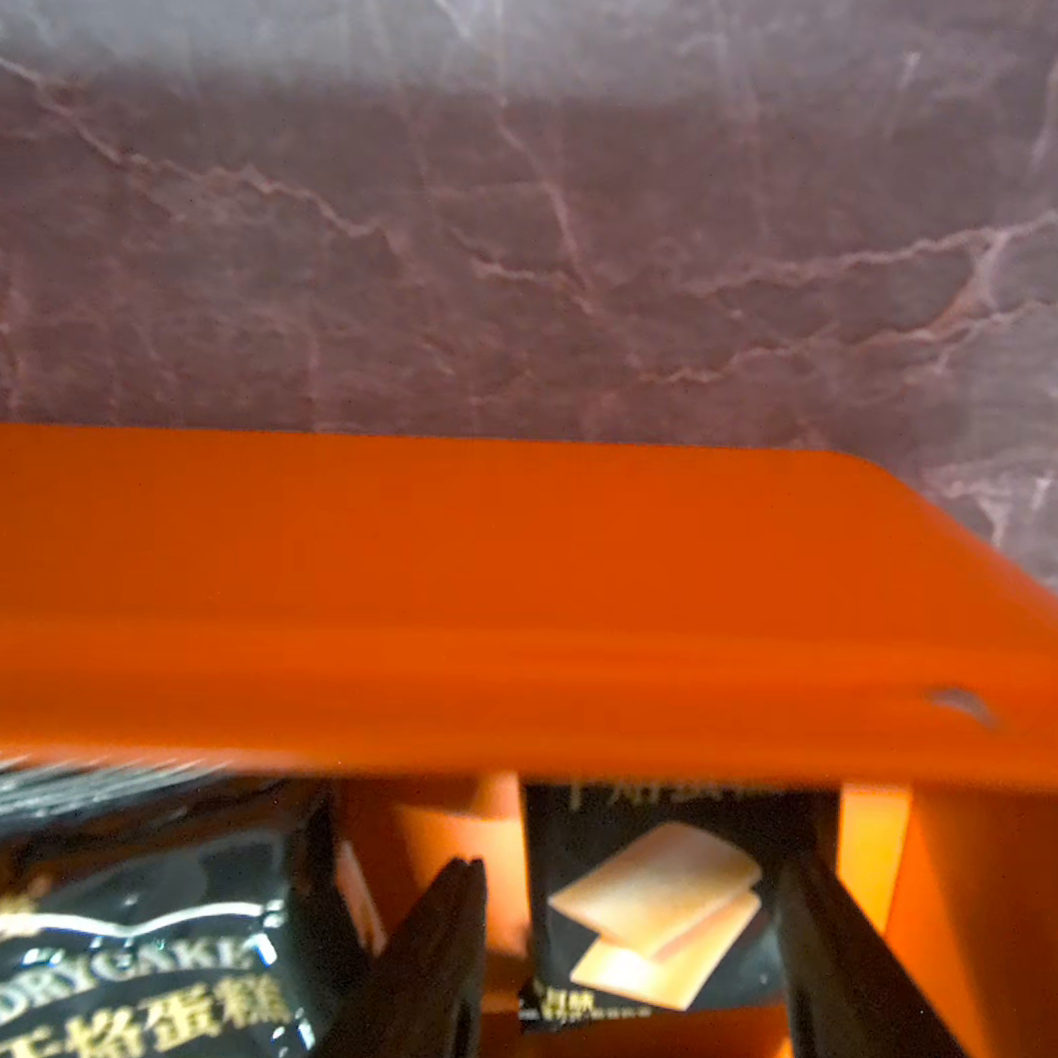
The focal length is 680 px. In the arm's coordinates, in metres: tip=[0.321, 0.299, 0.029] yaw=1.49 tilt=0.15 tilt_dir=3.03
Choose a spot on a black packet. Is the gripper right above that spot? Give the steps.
Black packet: at (664, 898)
Where the gripper would land: (627, 897)
Offset right in the picture ≈ 0.005 m
Offset up in the picture ≈ -0.001 m
Picture right, in the arm's axes = (cos(yaw), sin(yaw)) = (cos(1.49), sin(1.49)) = (0.081, 0.997)
Picture up, in the arm's axes = (-sin(yaw), cos(yaw)) = (-0.997, 0.081)
Move = offset right × picture right + offset up × picture up = 0.005 × (0.081, 0.997) + (-0.001) × (-0.997, 0.081) = (0.001, 0.005) m
New position = tip + move = (0.321, 0.299) + (0.001, 0.005) = (0.322, 0.304) m
Distance to move = √(0.001² + 0.005²) = 0.005 m
Lined up (within 0.02 m)? 0.005 < 0.02, so yes
